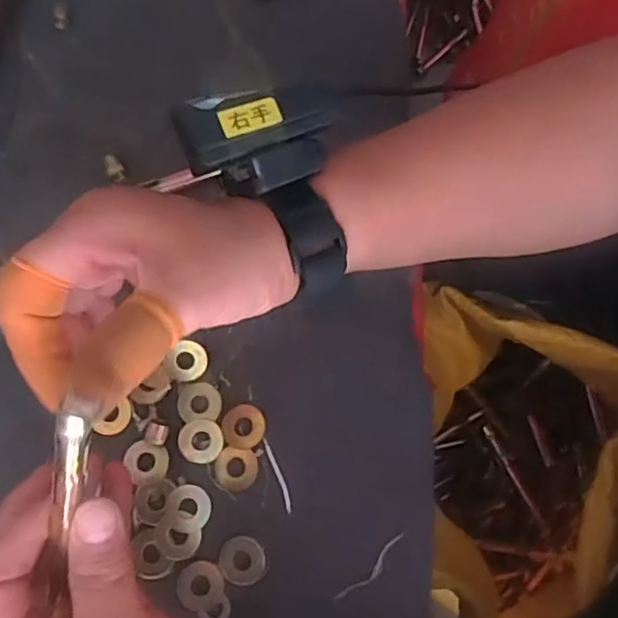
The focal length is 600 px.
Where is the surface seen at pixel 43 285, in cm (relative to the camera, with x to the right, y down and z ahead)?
(-9.4, -0.8, 21.1)

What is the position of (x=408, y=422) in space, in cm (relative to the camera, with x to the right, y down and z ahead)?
(5.7, 6.4, 34.1)

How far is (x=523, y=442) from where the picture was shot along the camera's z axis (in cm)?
57.8

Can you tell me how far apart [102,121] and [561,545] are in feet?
1.78

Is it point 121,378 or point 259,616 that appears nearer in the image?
point 121,378

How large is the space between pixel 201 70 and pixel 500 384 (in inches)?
15.28

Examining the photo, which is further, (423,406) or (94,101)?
(94,101)

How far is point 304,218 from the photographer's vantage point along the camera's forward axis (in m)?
0.25

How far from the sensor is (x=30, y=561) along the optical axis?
22.7 cm

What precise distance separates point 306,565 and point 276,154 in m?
0.21

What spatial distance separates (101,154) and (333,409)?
0.715ft

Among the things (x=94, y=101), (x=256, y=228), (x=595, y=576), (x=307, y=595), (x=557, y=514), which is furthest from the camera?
(x=557, y=514)

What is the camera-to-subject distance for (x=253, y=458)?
0.33 m

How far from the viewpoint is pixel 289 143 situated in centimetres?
24.5

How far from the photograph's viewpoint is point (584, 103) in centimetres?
27.8

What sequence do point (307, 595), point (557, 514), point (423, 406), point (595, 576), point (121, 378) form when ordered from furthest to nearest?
point (557, 514)
point (595, 576)
point (423, 406)
point (307, 595)
point (121, 378)

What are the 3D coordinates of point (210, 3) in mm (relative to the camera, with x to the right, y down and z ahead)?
(-68, -209, 411)

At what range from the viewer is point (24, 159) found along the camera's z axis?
38.4 centimetres

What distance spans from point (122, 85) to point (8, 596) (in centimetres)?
31.3

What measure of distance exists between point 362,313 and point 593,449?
361 mm

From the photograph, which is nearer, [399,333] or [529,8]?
[399,333]

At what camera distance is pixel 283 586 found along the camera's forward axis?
31.3cm

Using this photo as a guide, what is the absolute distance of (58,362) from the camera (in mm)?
221
